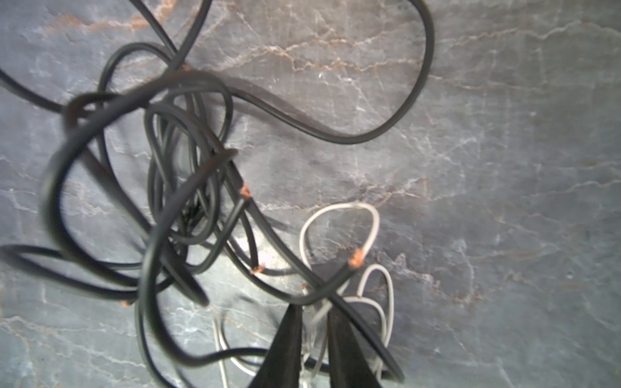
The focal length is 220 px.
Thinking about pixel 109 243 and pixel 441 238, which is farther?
pixel 109 243

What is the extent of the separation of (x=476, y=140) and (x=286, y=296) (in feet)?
0.340

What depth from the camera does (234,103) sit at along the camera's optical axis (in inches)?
4.16

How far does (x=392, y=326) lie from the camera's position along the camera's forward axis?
0.331 feet

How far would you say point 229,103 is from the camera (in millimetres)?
102

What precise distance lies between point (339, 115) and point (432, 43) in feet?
0.149

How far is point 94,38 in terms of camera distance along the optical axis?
0.381ft

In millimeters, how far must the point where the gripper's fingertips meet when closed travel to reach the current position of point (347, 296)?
19

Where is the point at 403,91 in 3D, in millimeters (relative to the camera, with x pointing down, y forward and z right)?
(-39, 94, 39)

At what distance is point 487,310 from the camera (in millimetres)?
94

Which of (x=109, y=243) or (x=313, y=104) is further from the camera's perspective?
(x=109, y=243)

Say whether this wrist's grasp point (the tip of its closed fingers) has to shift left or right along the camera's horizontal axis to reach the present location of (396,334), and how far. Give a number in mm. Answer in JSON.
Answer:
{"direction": "right", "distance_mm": 39}

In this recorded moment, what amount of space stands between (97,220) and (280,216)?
0.108m

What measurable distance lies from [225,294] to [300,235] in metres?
0.051

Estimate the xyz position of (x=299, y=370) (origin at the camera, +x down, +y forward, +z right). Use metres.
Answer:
(0.061, 0.077, -0.005)

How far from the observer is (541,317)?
0.091 metres

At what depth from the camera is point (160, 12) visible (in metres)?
0.109

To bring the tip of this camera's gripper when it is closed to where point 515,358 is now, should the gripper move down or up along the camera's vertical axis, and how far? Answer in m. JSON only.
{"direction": "down", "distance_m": 0.019}

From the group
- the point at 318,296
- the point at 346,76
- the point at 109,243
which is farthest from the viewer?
the point at 109,243

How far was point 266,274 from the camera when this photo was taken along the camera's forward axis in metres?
0.109

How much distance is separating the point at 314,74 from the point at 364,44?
2.4 centimetres

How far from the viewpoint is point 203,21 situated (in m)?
0.103

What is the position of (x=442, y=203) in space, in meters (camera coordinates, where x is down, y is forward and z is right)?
(0.007, 0.094, 0.055)

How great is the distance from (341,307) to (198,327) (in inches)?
3.32

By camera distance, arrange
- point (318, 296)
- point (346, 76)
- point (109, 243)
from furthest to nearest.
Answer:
point (109, 243), point (346, 76), point (318, 296)

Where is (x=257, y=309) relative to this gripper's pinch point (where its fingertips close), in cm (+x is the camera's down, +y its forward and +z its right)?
(0.8, 1.7, -2.8)

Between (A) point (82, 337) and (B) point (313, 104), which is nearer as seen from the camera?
(B) point (313, 104)
